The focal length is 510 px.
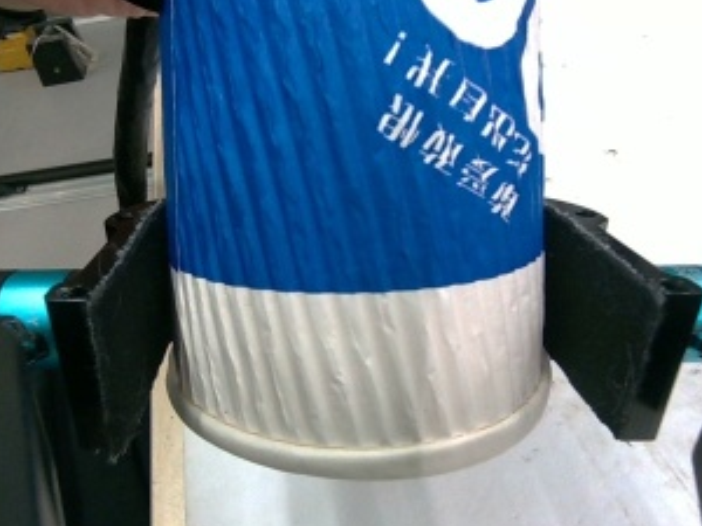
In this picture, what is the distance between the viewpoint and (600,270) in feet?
0.297

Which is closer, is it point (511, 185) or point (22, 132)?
point (511, 185)

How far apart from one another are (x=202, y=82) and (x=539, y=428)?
0.567 feet

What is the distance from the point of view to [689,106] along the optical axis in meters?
0.350

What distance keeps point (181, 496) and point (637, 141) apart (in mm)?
317

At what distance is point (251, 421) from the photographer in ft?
0.266

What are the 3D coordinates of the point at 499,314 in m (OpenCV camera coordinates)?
(0.024, 0.008, 0.085)

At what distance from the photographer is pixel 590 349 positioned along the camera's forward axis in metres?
0.094

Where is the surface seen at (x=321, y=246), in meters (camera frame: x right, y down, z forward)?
(-0.004, -0.002, 0.075)

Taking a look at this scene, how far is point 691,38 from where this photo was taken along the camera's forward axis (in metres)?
0.423

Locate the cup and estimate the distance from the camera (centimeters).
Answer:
[356,330], 7.7 centimeters

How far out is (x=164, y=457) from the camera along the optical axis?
18.5 centimetres

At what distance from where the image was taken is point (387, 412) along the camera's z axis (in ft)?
0.259

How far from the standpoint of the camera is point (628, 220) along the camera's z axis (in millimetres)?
271

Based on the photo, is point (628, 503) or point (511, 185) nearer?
point (511, 185)

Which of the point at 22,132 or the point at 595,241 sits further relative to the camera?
the point at 22,132

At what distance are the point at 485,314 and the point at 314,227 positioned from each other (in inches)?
1.22

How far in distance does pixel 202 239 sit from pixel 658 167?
11.90 inches
